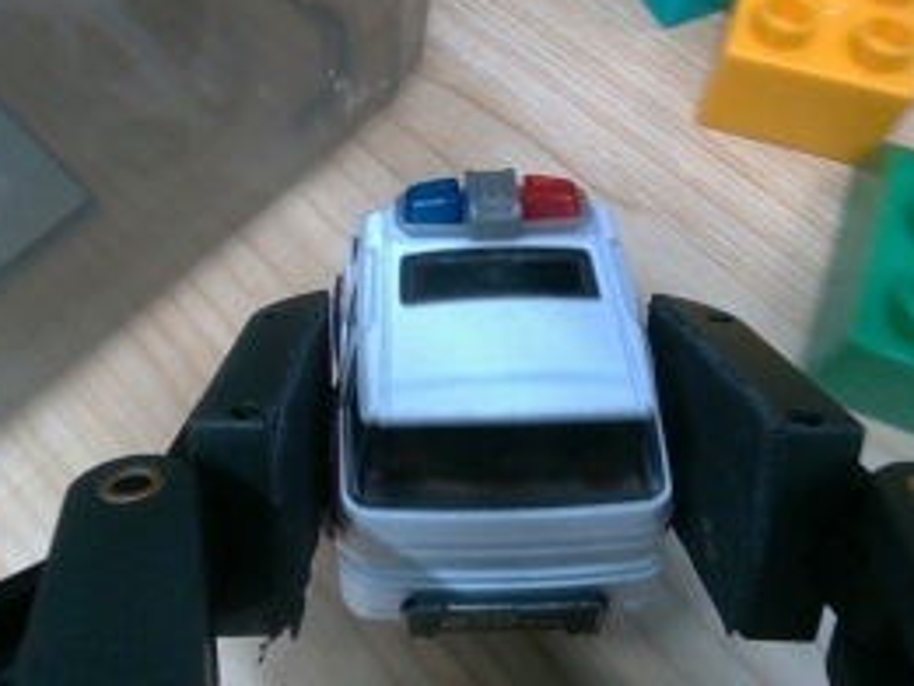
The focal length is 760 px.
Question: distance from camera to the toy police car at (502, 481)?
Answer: Roughly 3 in.

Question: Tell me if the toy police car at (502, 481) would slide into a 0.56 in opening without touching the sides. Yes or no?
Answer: no

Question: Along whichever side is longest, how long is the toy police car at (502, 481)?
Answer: 2 in.

